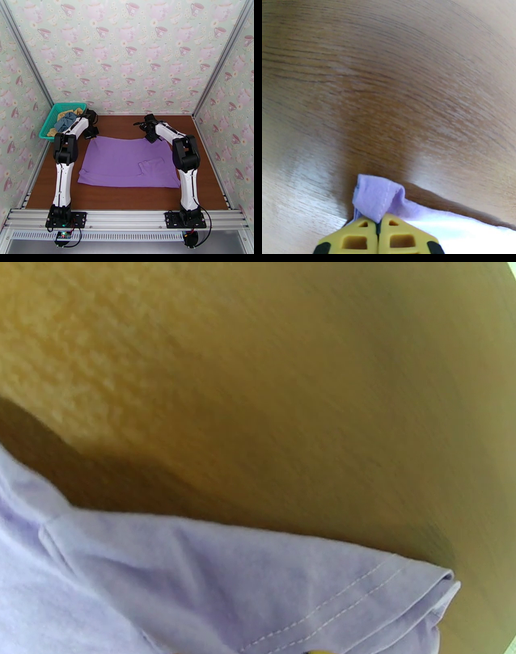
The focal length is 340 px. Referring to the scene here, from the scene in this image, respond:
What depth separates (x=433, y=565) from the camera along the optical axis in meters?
0.147

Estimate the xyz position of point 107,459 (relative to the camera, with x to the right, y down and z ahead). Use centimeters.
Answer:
(-4.2, 0.0, 8.9)

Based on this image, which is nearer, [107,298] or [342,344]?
[107,298]

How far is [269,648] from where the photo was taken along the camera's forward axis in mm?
119

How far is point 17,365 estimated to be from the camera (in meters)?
0.073

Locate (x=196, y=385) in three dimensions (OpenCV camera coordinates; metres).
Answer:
(-0.018, -0.021, 0.094)

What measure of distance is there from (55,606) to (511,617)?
1.304 feet

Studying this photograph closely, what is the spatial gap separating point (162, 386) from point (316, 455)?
0.179 feet

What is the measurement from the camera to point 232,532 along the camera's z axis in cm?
10.5

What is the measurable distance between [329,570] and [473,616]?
176 mm

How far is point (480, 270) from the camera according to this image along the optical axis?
0.435 feet

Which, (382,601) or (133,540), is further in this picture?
(382,601)

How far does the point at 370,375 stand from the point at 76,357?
0.316 feet

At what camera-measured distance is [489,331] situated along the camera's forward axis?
141 mm

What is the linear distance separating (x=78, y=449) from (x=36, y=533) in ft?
0.098

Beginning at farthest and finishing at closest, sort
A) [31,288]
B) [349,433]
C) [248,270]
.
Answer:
[349,433], [248,270], [31,288]

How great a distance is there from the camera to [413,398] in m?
0.126

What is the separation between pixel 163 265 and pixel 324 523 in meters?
0.102

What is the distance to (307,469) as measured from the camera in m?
0.113

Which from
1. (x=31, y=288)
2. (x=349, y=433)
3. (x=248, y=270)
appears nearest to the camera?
(x=31, y=288)

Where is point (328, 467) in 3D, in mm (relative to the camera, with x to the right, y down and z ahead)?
(24, 3, 116)

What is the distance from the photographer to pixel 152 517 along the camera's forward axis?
0.093 metres
